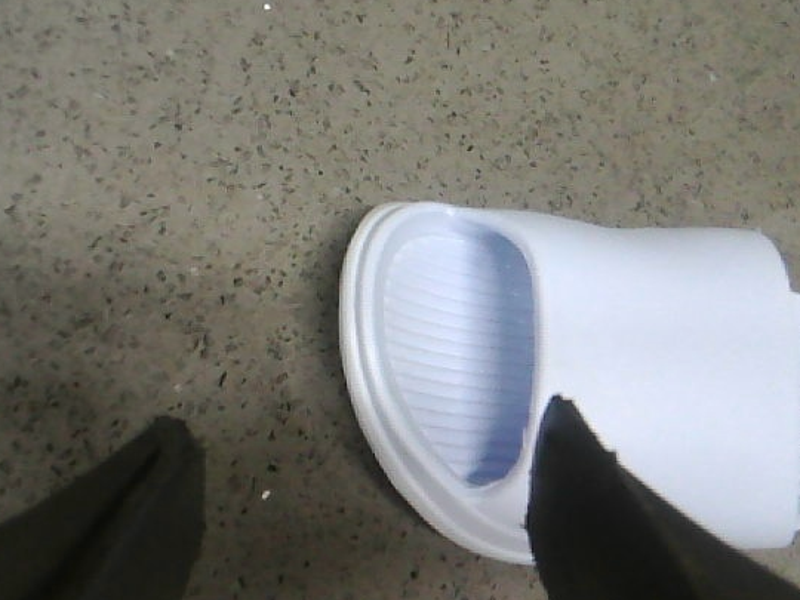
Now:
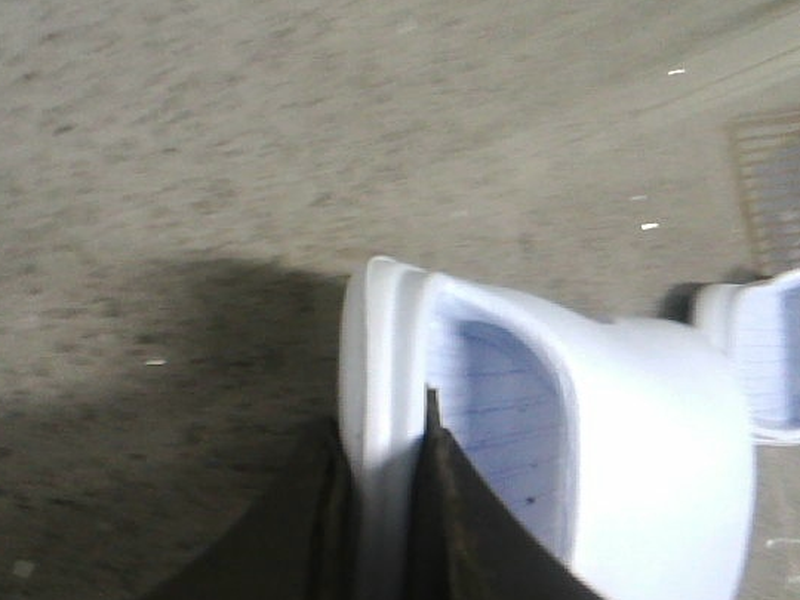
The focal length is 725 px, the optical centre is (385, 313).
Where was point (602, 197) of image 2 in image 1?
out of view
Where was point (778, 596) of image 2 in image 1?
out of view
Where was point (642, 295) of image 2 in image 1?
out of view
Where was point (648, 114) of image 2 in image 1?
out of view
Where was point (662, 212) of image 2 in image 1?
out of view
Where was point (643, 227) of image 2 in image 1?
out of view
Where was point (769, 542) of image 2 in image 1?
out of view
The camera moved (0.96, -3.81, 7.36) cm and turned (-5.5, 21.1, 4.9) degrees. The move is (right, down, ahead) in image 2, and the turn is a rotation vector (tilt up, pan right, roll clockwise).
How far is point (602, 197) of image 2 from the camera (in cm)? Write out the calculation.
Match in image 1: out of view, so can't triangulate
Depth by eye ≈ 34.1 cm
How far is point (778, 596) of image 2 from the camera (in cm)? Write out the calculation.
Match in image 1: out of view, so can't triangulate
Depth by eye ≈ 39.1 cm
